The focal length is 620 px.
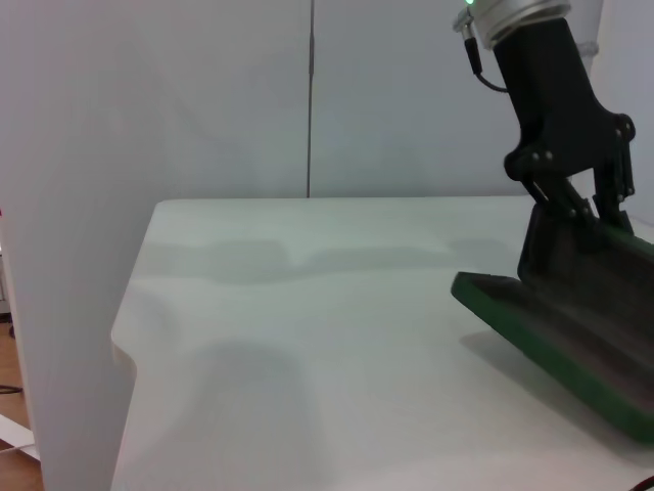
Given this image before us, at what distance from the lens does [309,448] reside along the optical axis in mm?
339

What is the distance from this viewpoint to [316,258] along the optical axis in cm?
60.9

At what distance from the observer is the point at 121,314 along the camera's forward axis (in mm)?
471

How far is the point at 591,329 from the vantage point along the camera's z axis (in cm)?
40.6

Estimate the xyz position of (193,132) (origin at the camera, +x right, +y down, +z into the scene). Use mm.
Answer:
(-172, -141, 761)

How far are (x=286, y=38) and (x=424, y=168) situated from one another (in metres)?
0.251

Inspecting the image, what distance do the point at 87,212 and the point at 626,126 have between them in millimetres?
621

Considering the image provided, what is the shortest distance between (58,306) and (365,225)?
42.8 cm

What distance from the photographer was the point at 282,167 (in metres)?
0.799

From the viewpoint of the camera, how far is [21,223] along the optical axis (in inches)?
30.38

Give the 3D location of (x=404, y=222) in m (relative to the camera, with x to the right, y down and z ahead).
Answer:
(0.085, -0.030, 0.742)

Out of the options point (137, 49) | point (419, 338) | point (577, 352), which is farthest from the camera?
point (137, 49)

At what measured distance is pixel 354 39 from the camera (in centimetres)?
75.7

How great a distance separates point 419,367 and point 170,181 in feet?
1.541

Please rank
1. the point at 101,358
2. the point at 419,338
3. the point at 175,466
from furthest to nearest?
1. the point at 101,358
2. the point at 419,338
3. the point at 175,466

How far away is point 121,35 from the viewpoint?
0.704 meters

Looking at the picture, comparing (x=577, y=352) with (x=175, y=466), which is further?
(x=577, y=352)

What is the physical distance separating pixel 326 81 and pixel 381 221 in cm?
18.9

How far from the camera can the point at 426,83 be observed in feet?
2.621

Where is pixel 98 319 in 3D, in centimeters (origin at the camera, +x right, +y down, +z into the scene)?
(-31.7, 9.7, 84.0)

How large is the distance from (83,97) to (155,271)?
289 millimetres

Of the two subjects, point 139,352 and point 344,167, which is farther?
point 344,167

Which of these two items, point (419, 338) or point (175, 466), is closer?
point (175, 466)
